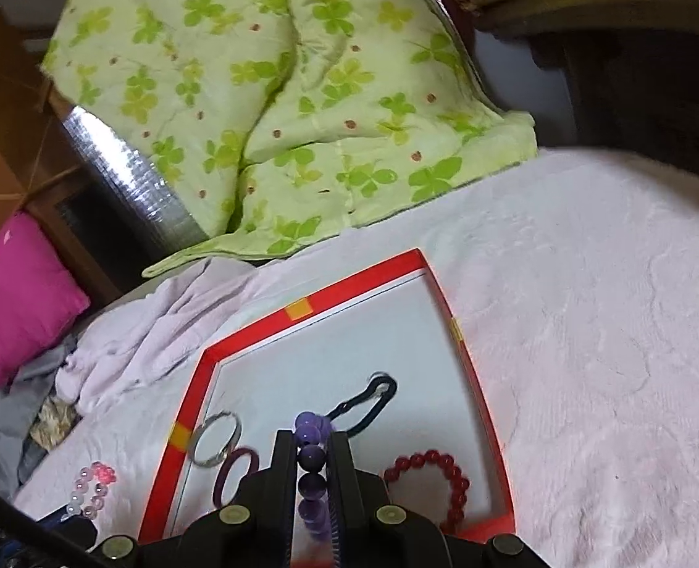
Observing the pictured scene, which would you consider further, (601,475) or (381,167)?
(381,167)

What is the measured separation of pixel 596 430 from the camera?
0.180m

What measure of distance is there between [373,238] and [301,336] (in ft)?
0.665

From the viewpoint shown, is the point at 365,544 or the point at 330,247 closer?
the point at 365,544

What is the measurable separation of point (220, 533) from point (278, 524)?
1.4 centimetres

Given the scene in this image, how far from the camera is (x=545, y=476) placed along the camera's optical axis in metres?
0.173

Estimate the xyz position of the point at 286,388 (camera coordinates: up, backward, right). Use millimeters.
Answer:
(-93, -328, -56)

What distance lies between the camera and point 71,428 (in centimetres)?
56.1

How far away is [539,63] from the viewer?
74.8 cm

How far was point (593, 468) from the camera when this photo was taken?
0.534 ft

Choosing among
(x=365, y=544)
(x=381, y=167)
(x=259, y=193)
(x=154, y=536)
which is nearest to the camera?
(x=365, y=544)

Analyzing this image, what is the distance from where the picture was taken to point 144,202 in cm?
96.8

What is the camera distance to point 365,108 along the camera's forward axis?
2.248 feet

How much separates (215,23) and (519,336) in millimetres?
837

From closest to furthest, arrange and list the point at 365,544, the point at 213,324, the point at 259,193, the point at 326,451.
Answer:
1. the point at 365,544
2. the point at 326,451
3. the point at 213,324
4. the point at 259,193

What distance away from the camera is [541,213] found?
38.8 centimetres

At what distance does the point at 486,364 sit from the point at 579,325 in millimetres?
81

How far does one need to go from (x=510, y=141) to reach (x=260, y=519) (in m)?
0.603

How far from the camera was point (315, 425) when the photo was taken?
12.7cm

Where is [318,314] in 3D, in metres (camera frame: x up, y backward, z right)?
(-0.032, -0.395, -0.032)

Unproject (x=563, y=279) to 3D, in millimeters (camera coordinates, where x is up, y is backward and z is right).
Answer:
(10, -291, 185)

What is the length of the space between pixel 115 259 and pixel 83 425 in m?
0.571

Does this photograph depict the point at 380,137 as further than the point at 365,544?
Yes
